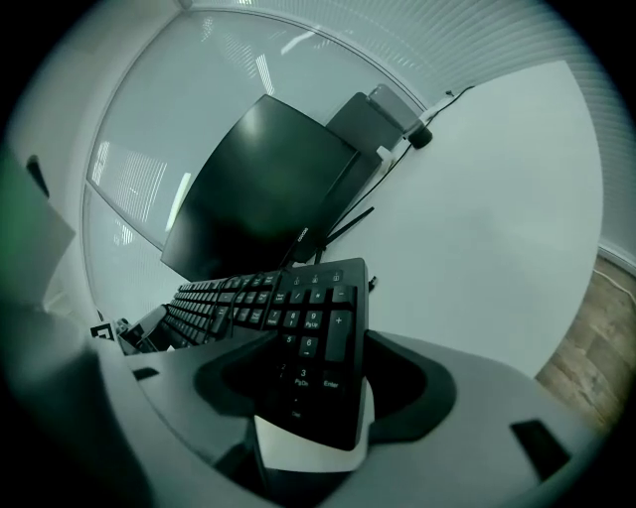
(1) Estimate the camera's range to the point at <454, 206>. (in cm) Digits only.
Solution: 17.1
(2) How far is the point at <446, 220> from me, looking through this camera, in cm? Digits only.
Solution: 17.6
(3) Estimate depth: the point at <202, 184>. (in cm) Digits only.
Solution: 33.2
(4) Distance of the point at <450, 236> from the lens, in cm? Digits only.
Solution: 16.1
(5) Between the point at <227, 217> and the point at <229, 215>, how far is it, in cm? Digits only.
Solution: 0.8
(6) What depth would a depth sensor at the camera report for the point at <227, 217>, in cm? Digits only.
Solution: 36.5
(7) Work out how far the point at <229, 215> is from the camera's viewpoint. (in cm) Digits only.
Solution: 36.5
